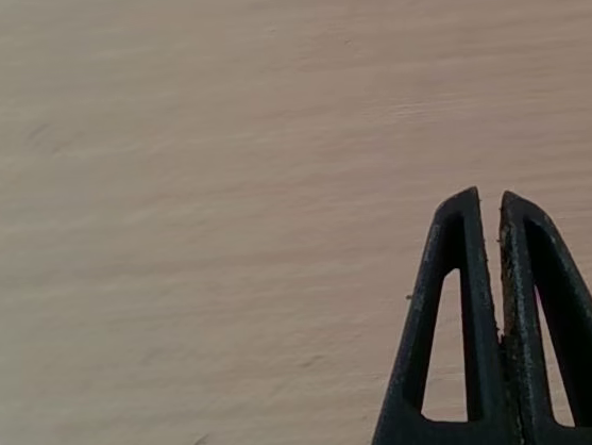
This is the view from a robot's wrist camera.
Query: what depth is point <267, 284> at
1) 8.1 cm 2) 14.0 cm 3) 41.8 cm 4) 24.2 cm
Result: 4)
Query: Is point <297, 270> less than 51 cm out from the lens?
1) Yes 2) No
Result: 1)
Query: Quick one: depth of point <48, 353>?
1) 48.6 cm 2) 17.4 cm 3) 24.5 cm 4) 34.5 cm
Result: 3)
